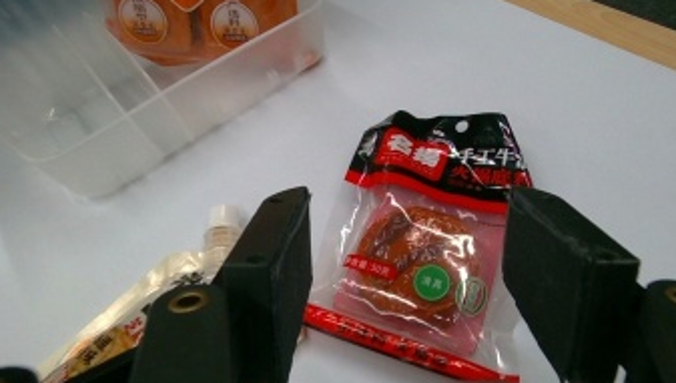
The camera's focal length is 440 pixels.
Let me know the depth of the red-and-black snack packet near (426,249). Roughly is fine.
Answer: Depth: 21 centimetres.
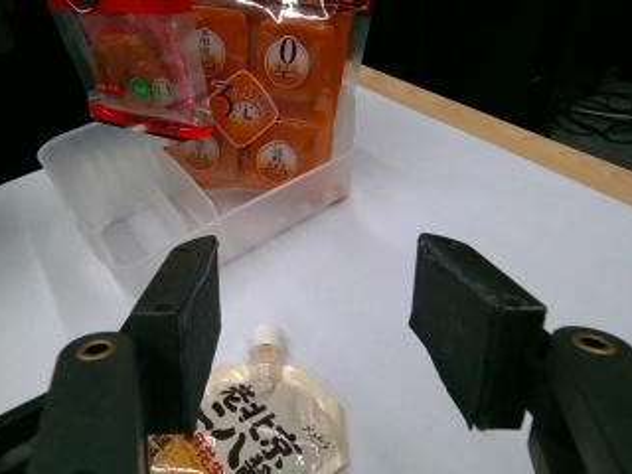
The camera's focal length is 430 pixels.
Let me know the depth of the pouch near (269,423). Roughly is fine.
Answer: Depth: 23 centimetres.
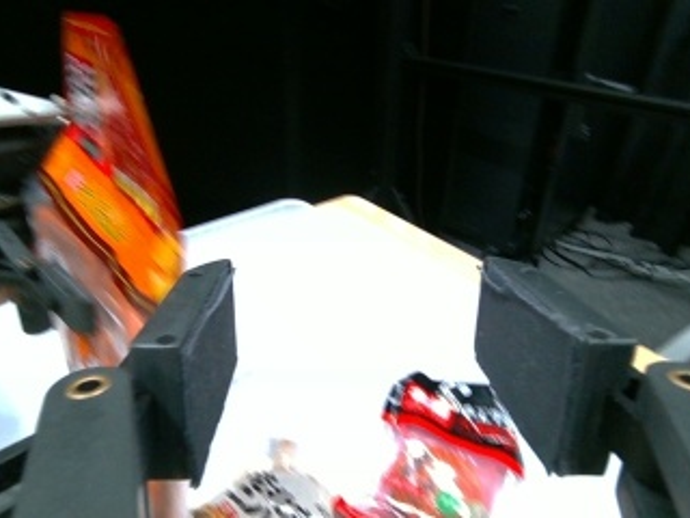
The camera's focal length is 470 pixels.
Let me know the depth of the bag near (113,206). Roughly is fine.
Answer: Depth: 18 centimetres.
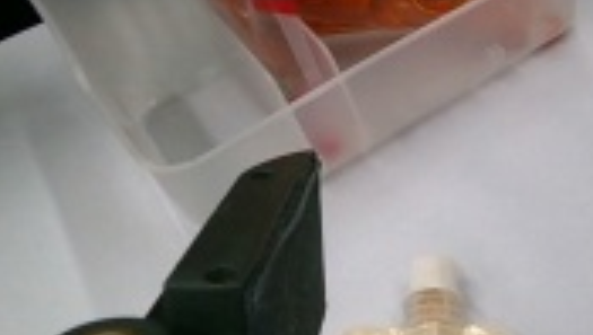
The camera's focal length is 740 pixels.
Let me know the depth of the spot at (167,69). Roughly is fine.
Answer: Depth: 42 centimetres.
